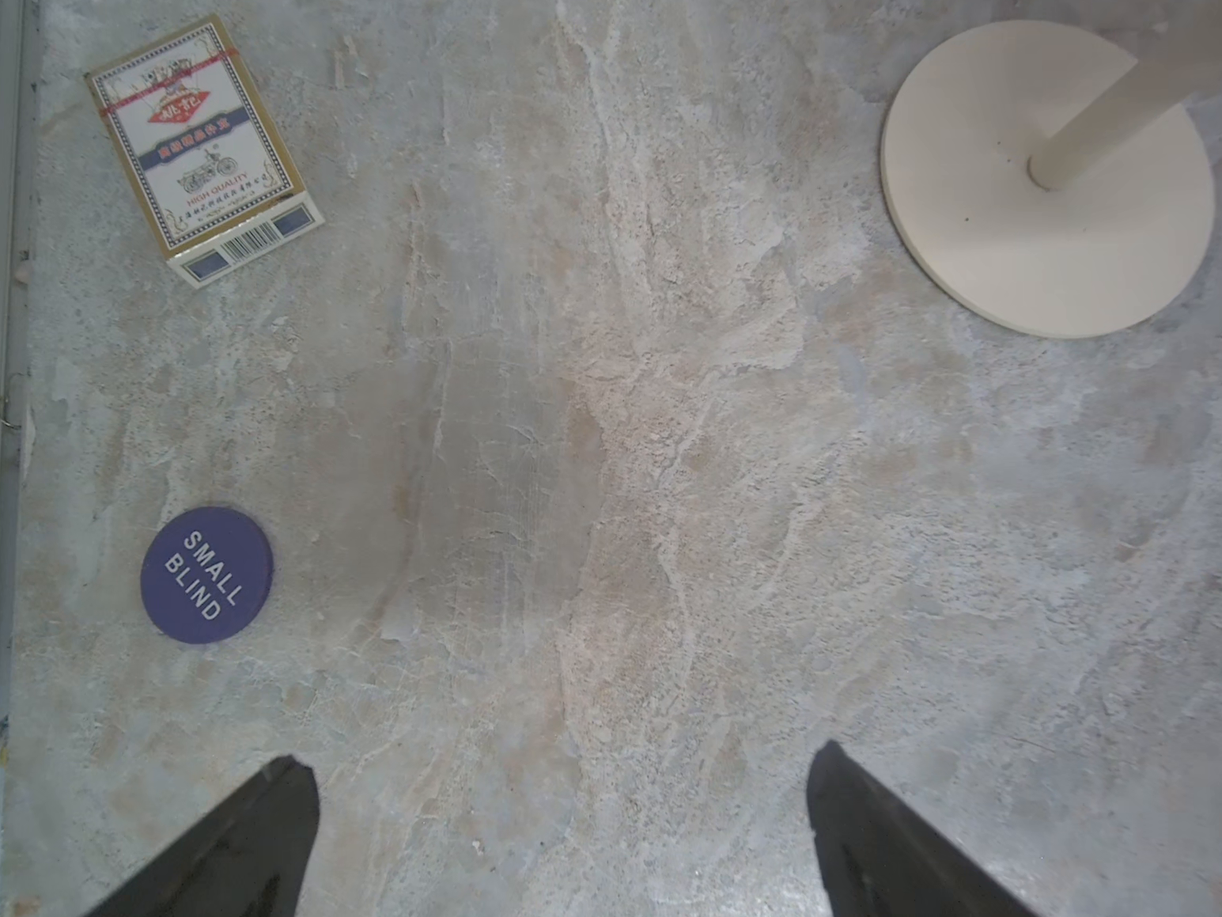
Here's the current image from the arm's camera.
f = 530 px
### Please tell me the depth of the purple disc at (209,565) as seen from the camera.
roughly 19.6cm

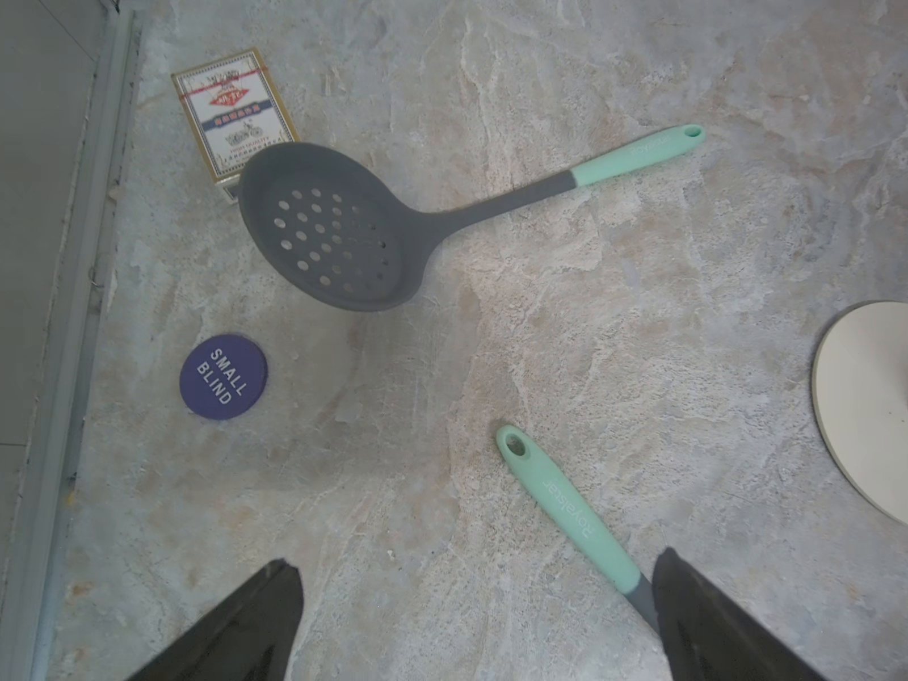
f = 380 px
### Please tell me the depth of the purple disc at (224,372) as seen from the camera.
roughly 22.0cm

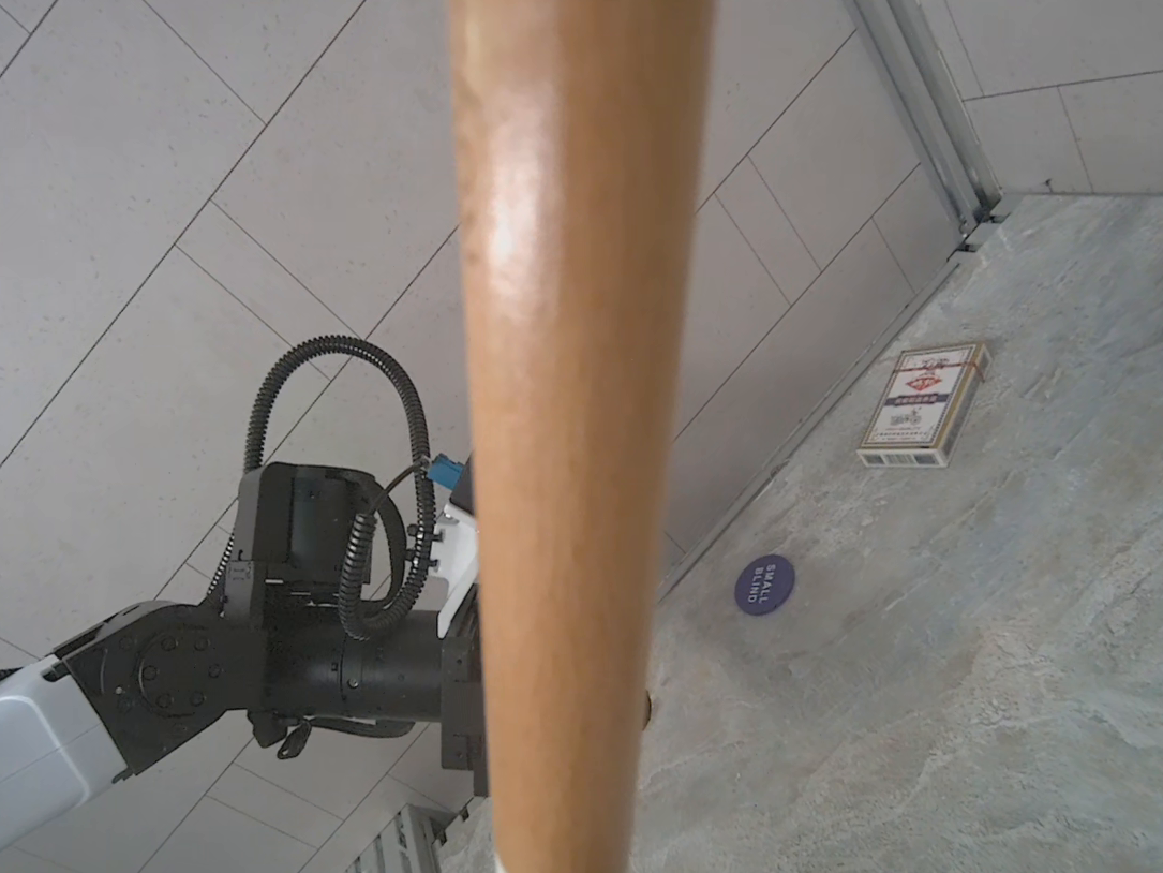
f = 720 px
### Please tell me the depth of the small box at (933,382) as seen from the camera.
roughly 52.6cm

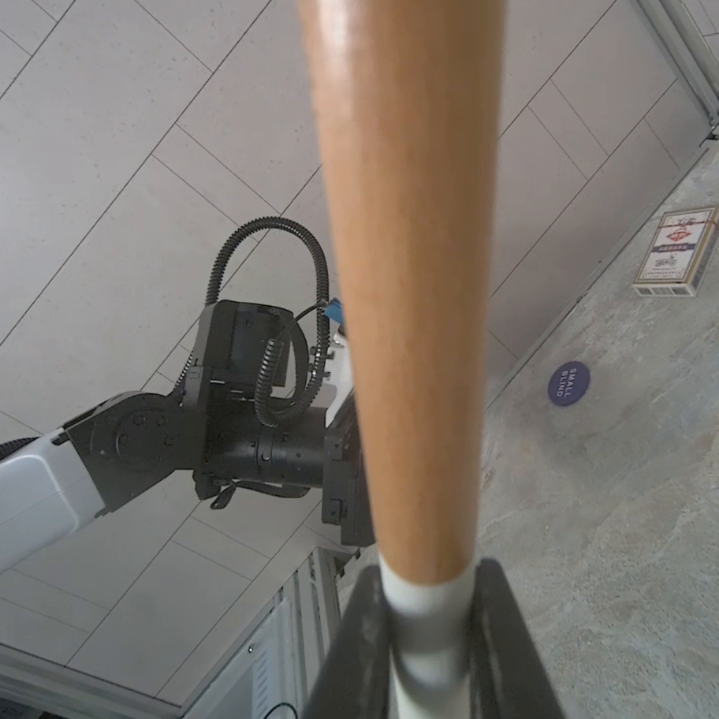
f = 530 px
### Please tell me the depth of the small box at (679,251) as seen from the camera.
roughly 53.6cm

